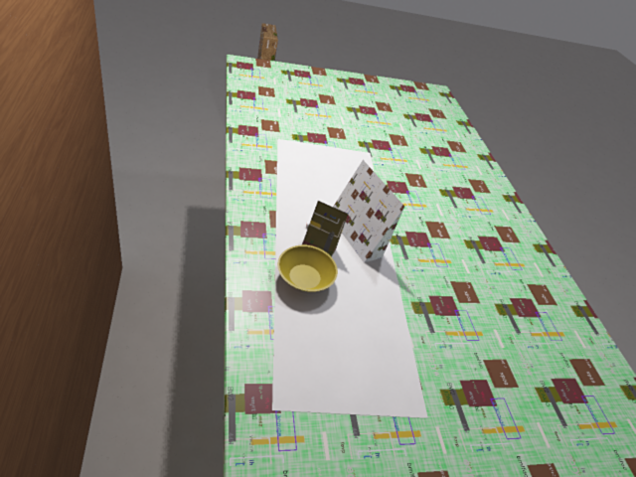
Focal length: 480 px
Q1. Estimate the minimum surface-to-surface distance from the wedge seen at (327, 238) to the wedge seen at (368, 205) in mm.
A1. 32

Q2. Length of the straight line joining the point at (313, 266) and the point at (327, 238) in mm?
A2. 59

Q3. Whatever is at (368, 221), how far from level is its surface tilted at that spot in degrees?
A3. 71

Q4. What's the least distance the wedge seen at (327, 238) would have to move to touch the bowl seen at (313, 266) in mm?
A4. 27

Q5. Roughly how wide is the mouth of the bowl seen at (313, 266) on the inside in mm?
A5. 95

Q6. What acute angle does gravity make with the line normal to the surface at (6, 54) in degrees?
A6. 90

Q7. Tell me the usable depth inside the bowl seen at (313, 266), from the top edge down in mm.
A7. 24

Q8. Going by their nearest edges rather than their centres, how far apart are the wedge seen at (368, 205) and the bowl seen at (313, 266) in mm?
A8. 77

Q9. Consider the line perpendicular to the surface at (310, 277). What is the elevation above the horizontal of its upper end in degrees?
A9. 90

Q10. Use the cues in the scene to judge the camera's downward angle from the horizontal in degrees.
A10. 43

